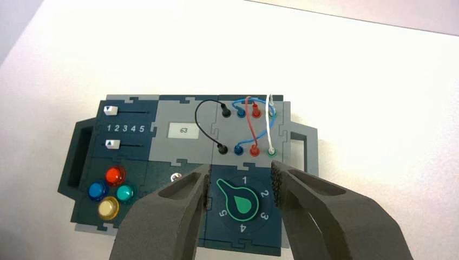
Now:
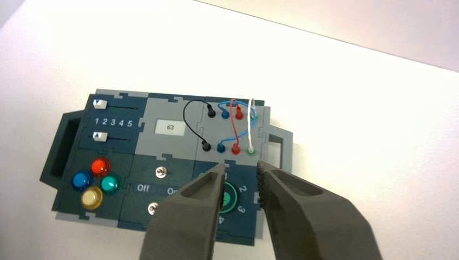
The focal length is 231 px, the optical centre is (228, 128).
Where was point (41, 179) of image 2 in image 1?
[59, 190]
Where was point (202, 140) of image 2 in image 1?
[217, 142]
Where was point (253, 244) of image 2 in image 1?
[279, 254]
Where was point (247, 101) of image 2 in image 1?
[264, 97]
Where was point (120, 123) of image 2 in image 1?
[132, 129]
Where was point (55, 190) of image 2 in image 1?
[73, 201]
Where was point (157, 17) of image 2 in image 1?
[165, 14]
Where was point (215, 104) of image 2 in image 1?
[229, 103]
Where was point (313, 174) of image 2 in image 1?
[342, 172]
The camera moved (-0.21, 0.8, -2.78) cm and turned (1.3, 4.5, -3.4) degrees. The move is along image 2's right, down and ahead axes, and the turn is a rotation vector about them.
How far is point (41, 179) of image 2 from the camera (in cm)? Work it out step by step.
Match in image 1: (59, 190)
Lens distortion: small
Corrected for the turn = (59, 190) rotated by (-1.3, -4.5, 3.4) degrees = (24, 188)
Shift in x = 24 − 41 = -17 px
Pixels from centre = 24 − 228 = -204 px
Depth = (focal length × move right − pixels from centre × move ahead) ÷ shift = (231 × (-0.21) − (-204) × (-2.78)) ÷ (-17) = (-48.51 − 567.12) ÷ (-17) = -615.63 ÷ (-17) = 36.2 cm
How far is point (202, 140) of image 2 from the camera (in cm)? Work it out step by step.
Match in image 1: (217, 142)
Lens distortion: small
Corrected for the turn = (217, 142) rotated by (-1.3, -4.5, 3.4) degrees = (198, 146)
Shift in y = 146 − 140 = 6 px, too small to triangulate
Depth by eye ≈ 36.4 cm
